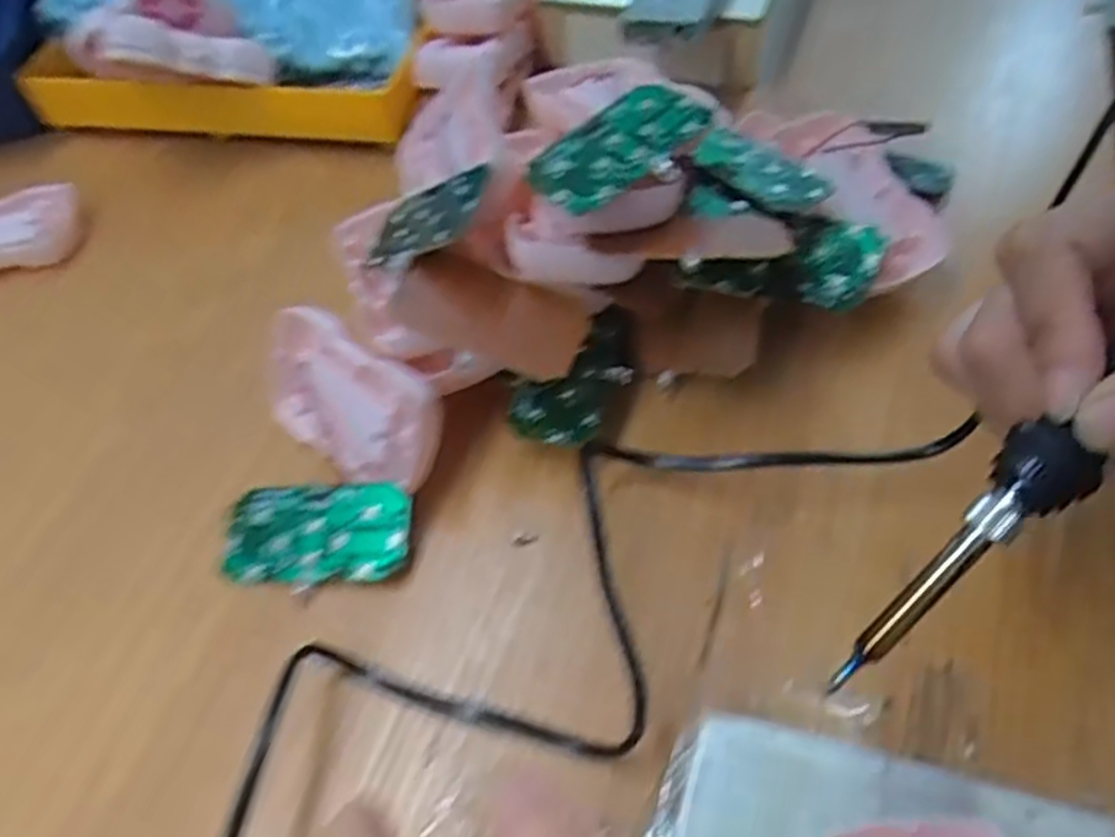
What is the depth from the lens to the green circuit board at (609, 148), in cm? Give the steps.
Edges: (548, 200), (696, 99)
True span parallel to the image plane ≈ 6.6 cm
Span in pixels = √((696 − 548)² + (200 − 99)²) = 179 px
Focal length ≈ 850 px
Depth = focal length × true span ÷ span in pixels = 850 × 6.6 ÷ 179 = 31.3 cm
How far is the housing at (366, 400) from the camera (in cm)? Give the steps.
Edges: (270, 349), (435, 460)
True span parallel to the image plane ≈ 7.9 cm
Span in pixels = √((435 − 270)² + (460 − 349)²) = 199 px
Depth = focal length × true span ÷ span in pixels = 850 × 7.9 ÷ 199 = 33.7 cm
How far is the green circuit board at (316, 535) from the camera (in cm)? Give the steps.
Edges: (226, 535), (411, 535)
True span parallel to the image plane ≈ 7.1 cm
Span in pixels = 411 − 226 = 185 px
Depth = focal length × true span ÷ span in pixels = 850 × 7.1 ÷ 185 = 32.6 cm
